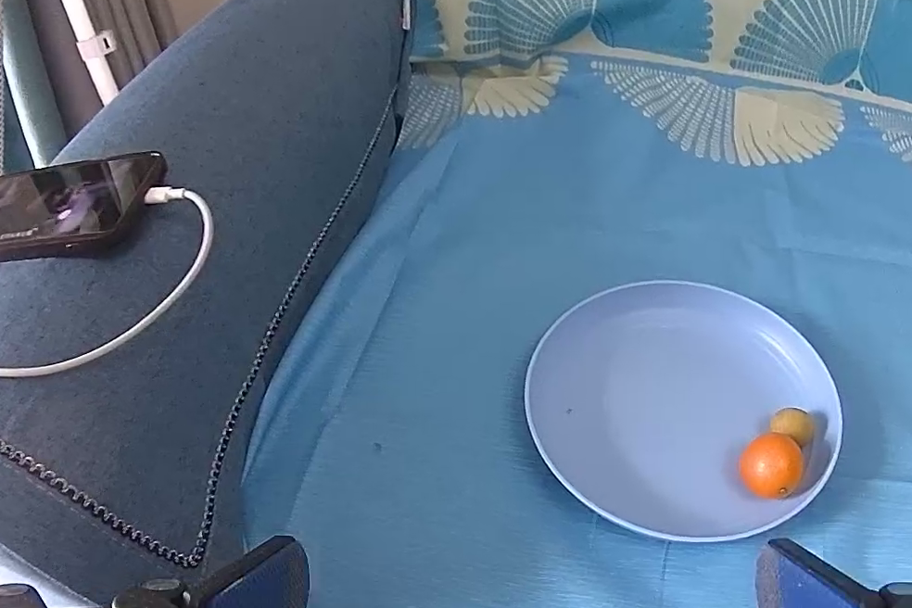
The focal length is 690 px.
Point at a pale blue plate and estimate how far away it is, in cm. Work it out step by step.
Pixel: (651, 383)
Edge pixels: (525, 392), (840, 431)
Size in the image = sqrt((840 - 525)^2 + (431 - 392)^2) = 317 px
True size: about 19.2 cm
Distance from the camera = focal length * true size / size in the image = 690 * 19.2 / 317 = 41.8 cm
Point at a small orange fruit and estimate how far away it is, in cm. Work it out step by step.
Pixel: (769, 467)
Edge pixels: (771, 432), (771, 497)
Size in the image = 497 - 432 = 65 px
True size: about 3.6 cm
Distance from the camera = focal length * true size / size in the image = 690 * 3.6 / 65 = 38.2 cm
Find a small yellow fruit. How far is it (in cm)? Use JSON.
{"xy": [790, 421], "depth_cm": 38.7}
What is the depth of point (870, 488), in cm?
37.8
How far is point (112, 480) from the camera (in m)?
0.270
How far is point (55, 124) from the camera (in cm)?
66.9
